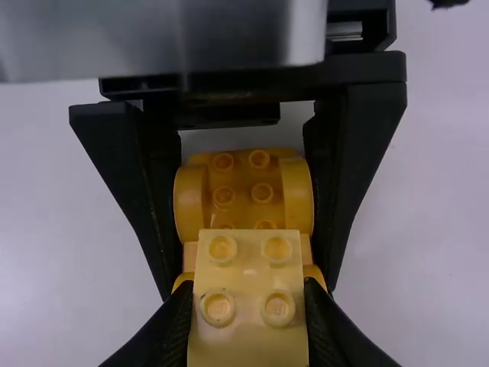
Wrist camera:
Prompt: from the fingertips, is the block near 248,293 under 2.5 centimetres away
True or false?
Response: True

